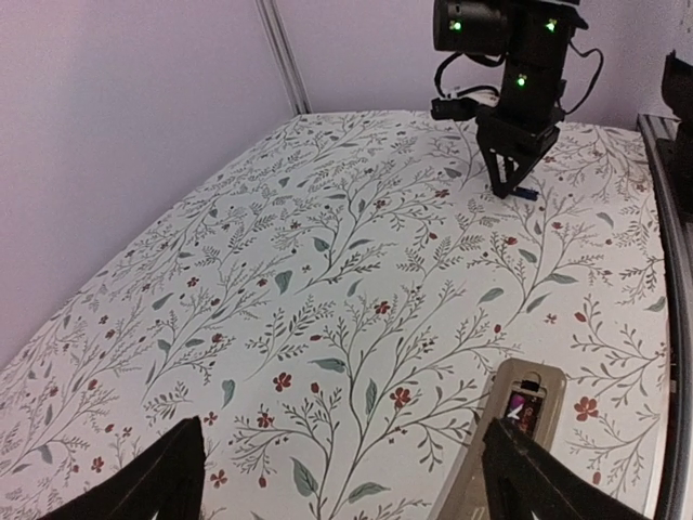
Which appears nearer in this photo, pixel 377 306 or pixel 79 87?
pixel 377 306

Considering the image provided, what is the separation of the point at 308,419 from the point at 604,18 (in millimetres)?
677

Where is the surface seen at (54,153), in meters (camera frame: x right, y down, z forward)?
(-0.438, -0.154, 0.429)

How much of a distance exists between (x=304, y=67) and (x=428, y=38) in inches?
12.23

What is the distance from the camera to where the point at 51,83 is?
39.6cm

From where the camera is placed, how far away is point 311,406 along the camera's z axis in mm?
258

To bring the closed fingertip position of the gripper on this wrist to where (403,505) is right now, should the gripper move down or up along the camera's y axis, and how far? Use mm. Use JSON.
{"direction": "down", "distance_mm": 100}

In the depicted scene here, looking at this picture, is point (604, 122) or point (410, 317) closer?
point (410, 317)

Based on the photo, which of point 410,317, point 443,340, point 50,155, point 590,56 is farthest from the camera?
point 590,56

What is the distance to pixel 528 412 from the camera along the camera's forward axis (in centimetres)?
19.2

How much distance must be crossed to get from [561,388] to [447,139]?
425 millimetres

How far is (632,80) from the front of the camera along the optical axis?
1.438 feet

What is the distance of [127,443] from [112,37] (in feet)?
1.939

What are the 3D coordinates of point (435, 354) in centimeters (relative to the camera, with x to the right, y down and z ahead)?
(6.9, 7.5, 26.6)

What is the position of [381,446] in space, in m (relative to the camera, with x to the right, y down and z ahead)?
(0.025, 0.127, 0.222)

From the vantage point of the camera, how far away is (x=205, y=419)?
0.268 meters

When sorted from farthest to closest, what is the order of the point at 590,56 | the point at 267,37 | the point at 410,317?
the point at 267,37 → the point at 590,56 → the point at 410,317

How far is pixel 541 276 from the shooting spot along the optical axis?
29.1 cm

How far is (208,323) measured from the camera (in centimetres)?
35.6

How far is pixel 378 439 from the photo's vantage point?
0.226 metres

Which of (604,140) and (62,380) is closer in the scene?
(62,380)

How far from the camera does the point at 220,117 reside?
0.674 meters

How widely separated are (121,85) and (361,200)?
44.8 centimetres

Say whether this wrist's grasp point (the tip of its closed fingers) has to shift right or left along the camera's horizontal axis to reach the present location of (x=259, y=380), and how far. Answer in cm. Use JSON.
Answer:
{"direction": "left", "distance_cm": 7.0}

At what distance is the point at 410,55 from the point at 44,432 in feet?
2.671

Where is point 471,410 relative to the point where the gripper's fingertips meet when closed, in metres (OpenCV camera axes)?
(0.086, 0.052, 0.130)

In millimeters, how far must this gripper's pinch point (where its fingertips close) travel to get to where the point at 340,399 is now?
173
